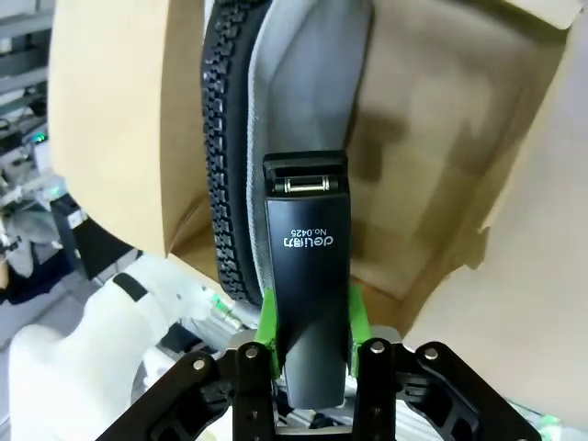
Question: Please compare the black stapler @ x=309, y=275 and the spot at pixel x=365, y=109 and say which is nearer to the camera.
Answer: The black stapler @ x=309, y=275.

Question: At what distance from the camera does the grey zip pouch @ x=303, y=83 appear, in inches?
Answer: ~5.9 inches.

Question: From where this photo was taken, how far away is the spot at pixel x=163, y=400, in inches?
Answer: ~3.2 inches.

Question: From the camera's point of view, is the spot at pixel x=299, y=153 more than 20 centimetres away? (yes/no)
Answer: No.

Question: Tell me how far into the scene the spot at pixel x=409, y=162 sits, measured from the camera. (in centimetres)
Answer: ~21.0 centimetres.

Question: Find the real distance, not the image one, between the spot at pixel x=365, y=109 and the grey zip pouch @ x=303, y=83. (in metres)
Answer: ~0.070 metres.

